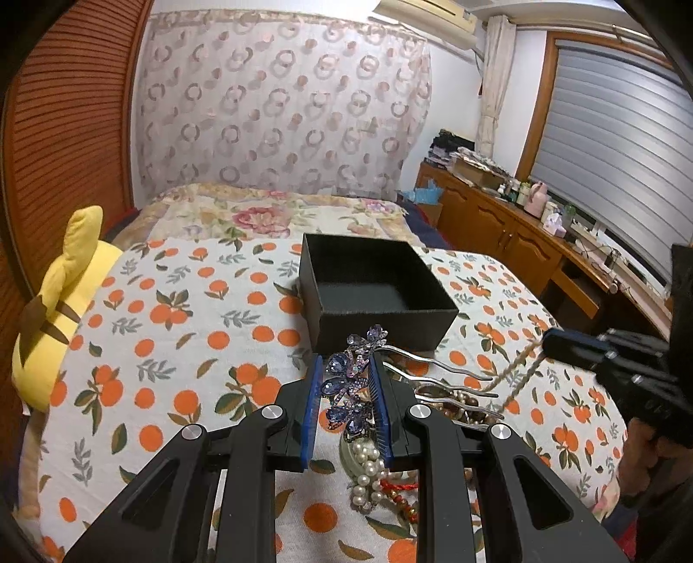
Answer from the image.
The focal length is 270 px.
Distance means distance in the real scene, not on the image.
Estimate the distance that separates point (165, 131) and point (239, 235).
About 1450 millimeters.

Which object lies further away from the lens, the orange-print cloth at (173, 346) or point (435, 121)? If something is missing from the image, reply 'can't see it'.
Point (435, 121).

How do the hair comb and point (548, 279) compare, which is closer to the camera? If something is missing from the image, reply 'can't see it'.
The hair comb.

